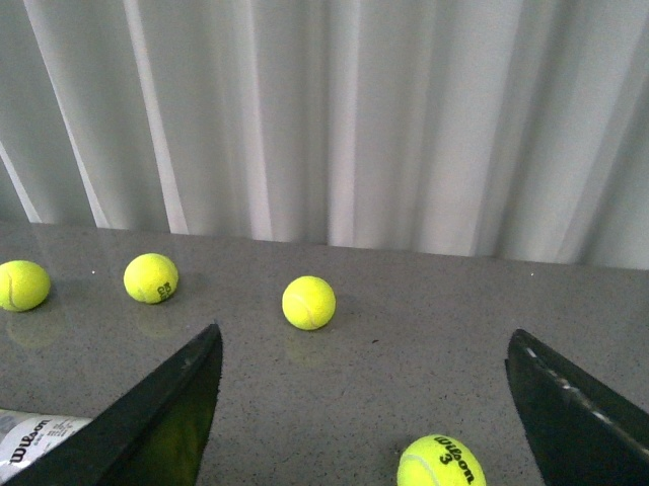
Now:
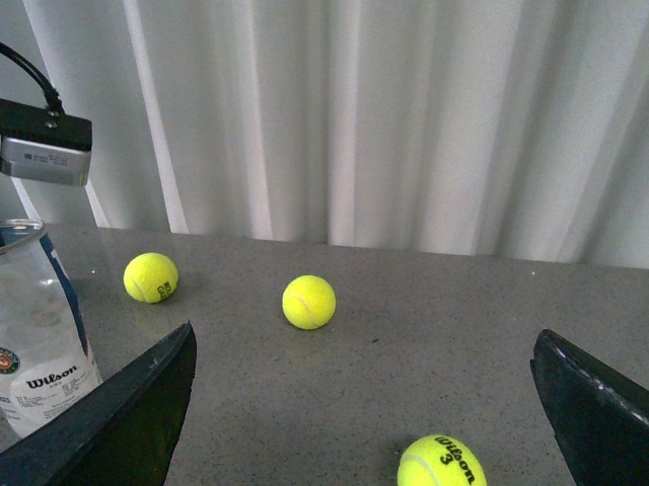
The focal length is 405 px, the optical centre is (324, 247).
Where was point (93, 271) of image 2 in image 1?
[93, 272]
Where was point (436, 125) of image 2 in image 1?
[435, 126]
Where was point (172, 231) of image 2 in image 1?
[172, 232]
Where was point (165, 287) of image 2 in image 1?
[166, 287]
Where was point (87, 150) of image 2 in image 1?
moved
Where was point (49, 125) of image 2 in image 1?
moved
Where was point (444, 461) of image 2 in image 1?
[444, 460]
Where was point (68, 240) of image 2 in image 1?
[68, 241]
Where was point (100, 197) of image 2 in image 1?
[101, 198]
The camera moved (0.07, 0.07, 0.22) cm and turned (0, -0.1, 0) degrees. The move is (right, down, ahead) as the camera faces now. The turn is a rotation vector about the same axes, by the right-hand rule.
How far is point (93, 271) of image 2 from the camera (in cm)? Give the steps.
In image 1: (93, 272)
Lens distortion: small
Without the rotation = (93, 272) rotated by (0, 0.1, 0) degrees = (94, 272)
Parallax in x = 94 − 93 = 1 px, too small to triangulate
Estimated depth ≈ 64.2 cm
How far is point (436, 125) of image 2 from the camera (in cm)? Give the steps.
In image 1: (435, 126)
Lens distortion: small
Without the rotation = (435, 126) rotated by (0, 0.1, 0) degrees = (436, 126)
Parallax in y = 126 − 125 = 1 px, too small to triangulate
Estimated depth ≈ 60.9 cm
